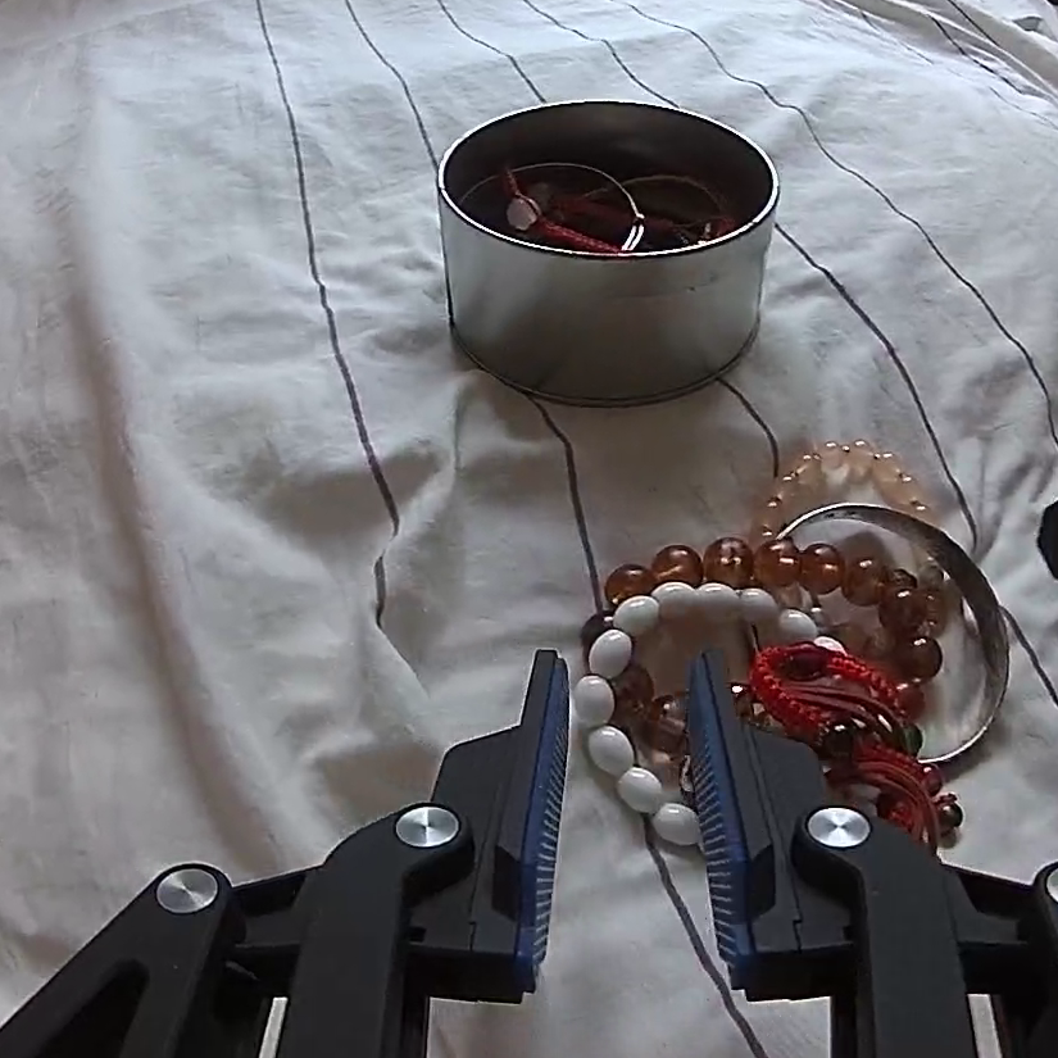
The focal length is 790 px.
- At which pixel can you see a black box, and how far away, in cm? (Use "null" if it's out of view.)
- null
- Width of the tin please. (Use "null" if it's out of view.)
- 8.8 cm
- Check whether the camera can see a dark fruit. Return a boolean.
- false
